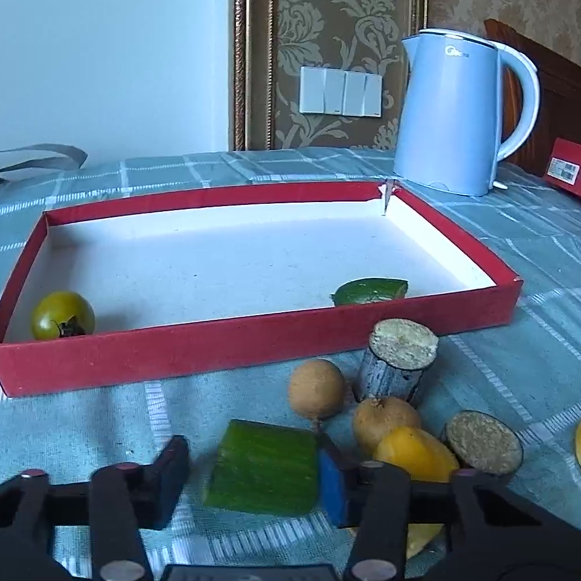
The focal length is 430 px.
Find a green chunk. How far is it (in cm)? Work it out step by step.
Pixel: (265, 469)
Edges: (258, 512), (272, 425)
Span in the image = sqrt((272 - 258)^2 + (512 - 425)^2) = 88 px
Physical span: about 3.1 cm
Distance from the camera = focal length * physical span / span in the image = 430 * 3.1 / 88 = 15.1 cm
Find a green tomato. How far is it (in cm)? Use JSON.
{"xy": [64, 314], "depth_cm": 20.0}
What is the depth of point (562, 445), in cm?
17.2
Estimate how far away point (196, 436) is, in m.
0.18
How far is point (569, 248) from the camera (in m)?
0.39
